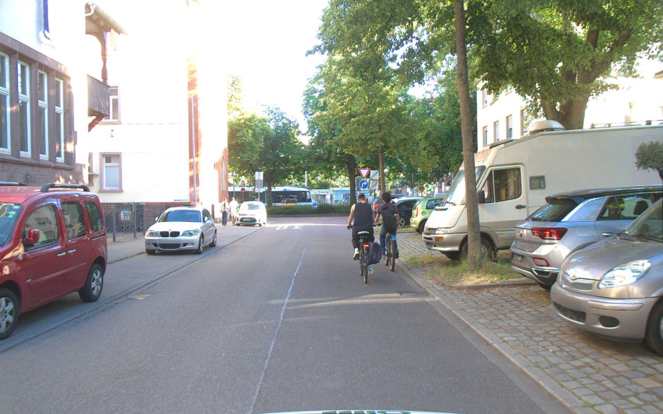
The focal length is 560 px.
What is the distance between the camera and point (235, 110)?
156ft

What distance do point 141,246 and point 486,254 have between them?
40.8ft

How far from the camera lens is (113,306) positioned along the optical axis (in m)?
9.10

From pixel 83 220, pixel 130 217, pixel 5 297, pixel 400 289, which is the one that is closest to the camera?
pixel 5 297

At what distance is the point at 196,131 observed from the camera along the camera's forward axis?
34.4m

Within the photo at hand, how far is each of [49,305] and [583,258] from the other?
7.14 metres

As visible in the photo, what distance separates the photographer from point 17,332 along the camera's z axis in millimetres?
7044

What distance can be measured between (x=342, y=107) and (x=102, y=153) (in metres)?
17.4

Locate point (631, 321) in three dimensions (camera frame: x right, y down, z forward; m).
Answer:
(2.76, 1.05, 5.23)

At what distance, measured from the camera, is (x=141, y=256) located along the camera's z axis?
56.2 feet

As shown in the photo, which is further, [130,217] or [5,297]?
[130,217]

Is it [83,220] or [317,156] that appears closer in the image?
[83,220]

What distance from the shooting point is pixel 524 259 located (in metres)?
8.33

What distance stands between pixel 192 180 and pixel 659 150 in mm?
27256

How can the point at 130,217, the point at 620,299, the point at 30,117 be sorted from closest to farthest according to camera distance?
the point at 620,299, the point at 30,117, the point at 130,217

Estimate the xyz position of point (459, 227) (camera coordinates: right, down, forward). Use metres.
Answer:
(2.67, 0.50, 12.22)

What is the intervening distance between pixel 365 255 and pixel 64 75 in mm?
11220

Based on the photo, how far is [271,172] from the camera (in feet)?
189

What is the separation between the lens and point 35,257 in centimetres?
736

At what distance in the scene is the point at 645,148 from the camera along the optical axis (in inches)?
487

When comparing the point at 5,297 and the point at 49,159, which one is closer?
the point at 5,297

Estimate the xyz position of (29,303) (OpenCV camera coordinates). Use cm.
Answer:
(-403, 126, 733)

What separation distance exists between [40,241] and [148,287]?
3.94 meters
